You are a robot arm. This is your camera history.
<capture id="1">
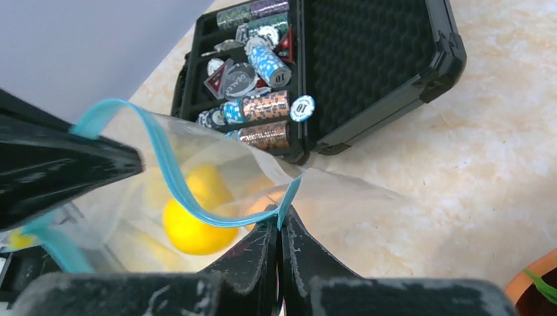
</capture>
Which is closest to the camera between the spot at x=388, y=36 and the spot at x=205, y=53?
the spot at x=388, y=36

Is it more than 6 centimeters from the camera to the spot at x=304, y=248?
yep

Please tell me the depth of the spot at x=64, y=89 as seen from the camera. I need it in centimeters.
65.9 centimeters

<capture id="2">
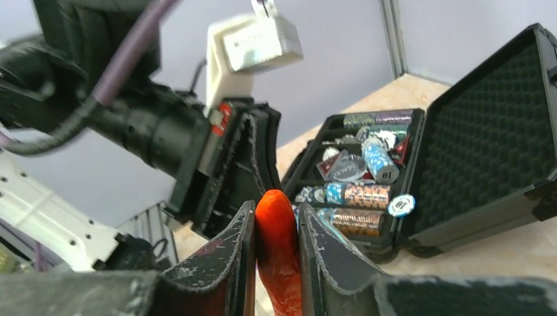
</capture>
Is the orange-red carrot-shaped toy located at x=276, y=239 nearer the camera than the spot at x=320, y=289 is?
nope

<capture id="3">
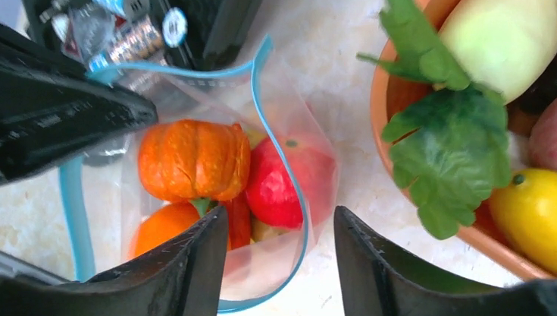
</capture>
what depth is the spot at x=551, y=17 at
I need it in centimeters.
17.7 centimeters

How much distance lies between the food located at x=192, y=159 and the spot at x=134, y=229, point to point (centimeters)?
29.6 centimeters

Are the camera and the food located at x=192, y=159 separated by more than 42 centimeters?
nope

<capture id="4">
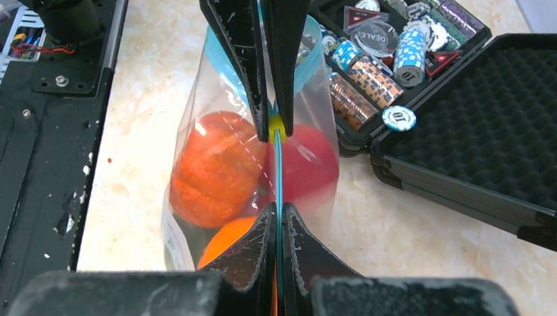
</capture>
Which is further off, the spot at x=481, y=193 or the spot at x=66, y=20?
the spot at x=66, y=20

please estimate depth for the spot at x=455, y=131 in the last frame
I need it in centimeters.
37.9 centimeters

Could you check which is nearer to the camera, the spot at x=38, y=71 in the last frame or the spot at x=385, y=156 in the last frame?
the spot at x=385, y=156 in the last frame

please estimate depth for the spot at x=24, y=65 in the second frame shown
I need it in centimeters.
24.0 centimeters

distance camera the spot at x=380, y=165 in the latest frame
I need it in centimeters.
36.1 centimeters

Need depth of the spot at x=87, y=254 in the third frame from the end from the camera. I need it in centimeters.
44.0 centimeters

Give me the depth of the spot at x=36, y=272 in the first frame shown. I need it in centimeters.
41.3 centimeters

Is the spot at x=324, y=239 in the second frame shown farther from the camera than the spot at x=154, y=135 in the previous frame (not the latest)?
nope

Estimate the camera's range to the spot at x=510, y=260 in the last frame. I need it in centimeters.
39.5 centimeters

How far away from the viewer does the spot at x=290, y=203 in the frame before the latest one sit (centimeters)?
23.6 centimeters

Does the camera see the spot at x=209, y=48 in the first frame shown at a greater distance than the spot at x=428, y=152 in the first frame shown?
yep

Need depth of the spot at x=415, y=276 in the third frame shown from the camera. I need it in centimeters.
7.1 centimeters

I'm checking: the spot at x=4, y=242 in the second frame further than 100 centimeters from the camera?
nope

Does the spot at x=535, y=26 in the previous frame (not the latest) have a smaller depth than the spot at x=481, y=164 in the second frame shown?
yep

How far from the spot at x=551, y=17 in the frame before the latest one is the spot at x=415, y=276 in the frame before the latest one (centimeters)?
19.2 centimeters

